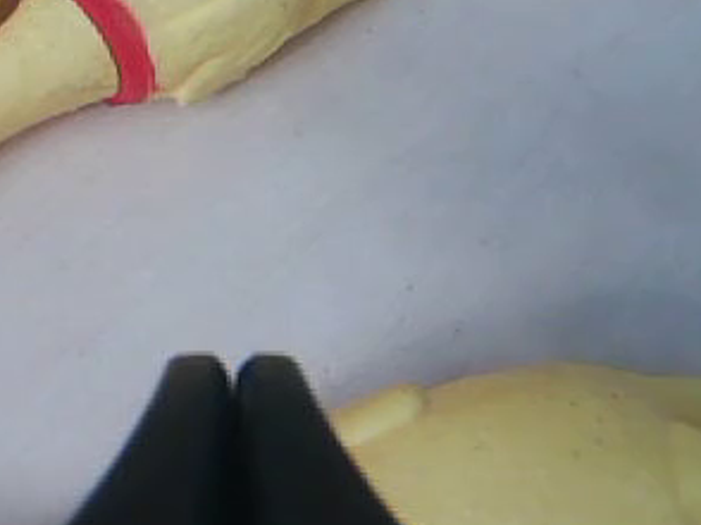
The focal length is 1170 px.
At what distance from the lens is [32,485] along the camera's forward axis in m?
0.323

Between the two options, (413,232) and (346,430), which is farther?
(413,232)

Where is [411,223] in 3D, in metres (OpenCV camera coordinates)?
(0.019, -0.012, 0.374)

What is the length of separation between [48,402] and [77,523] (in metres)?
0.255

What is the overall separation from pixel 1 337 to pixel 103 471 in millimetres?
48

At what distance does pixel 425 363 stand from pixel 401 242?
0.038 meters

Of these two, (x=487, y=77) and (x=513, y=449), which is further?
(x=487, y=77)

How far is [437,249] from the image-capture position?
1.223ft

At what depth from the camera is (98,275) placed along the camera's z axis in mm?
346

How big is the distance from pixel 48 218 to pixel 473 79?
149 millimetres

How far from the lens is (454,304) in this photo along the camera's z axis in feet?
1.206

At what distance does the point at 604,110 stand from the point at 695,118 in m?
0.031

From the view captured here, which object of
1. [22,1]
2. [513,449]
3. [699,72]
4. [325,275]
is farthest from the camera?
[699,72]

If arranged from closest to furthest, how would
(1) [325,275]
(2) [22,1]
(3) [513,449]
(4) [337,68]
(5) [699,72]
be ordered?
(3) [513,449] < (2) [22,1] < (1) [325,275] < (4) [337,68] < (5) [699,72]

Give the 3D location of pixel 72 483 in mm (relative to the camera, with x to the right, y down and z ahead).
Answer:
(-76, 60, 325)

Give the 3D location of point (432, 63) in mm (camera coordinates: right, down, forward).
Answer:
(28, -67, 395)

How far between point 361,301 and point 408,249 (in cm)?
2.4

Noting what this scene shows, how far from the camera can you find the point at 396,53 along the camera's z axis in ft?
1.293

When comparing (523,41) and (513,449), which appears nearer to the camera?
(513,449)

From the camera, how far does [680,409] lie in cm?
34.8

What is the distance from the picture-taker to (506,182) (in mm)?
386

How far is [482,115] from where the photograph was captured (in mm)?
392

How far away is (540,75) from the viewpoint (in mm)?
403
